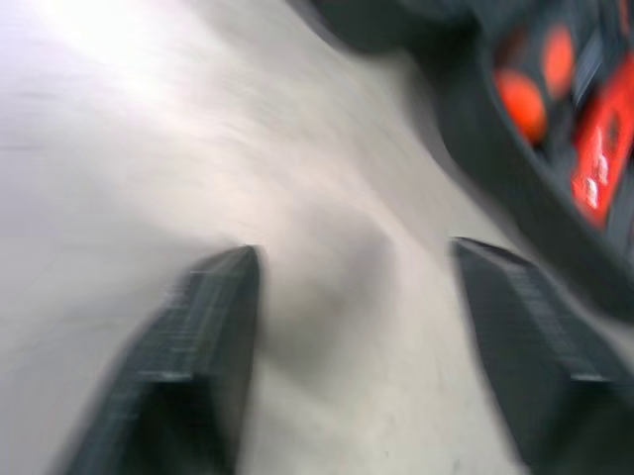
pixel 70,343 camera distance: 7.5 centimeters.
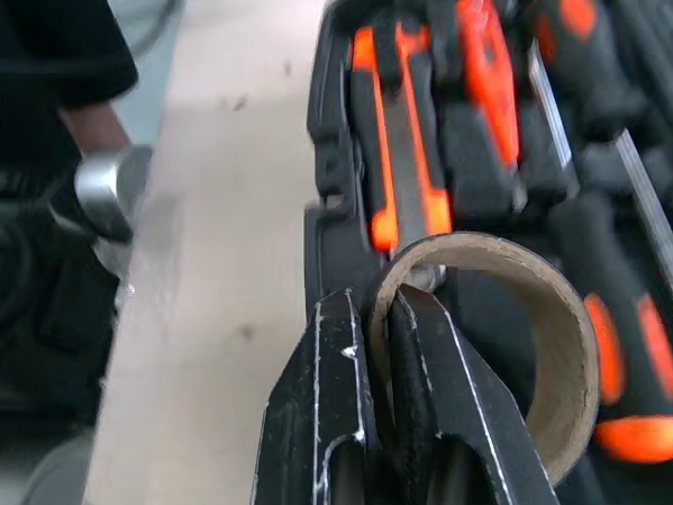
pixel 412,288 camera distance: 8.8 centimeters.
